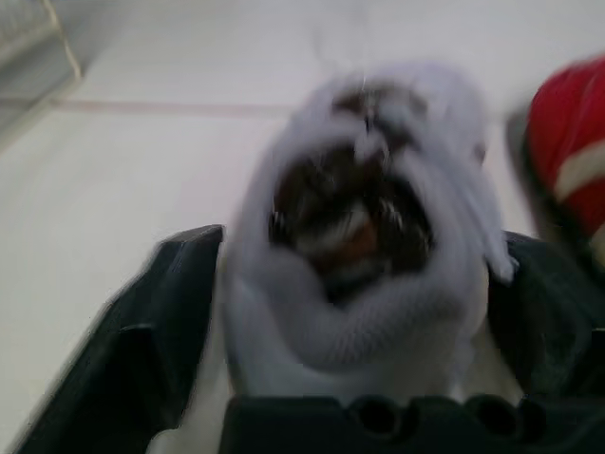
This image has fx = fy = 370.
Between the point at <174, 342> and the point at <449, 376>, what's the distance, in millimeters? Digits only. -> 54
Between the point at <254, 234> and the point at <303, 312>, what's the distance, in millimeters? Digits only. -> 23
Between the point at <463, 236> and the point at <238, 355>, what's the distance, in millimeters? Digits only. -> 53
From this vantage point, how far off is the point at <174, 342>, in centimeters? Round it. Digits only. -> 7
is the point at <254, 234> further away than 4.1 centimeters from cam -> yep
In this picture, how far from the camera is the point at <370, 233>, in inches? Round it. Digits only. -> 3
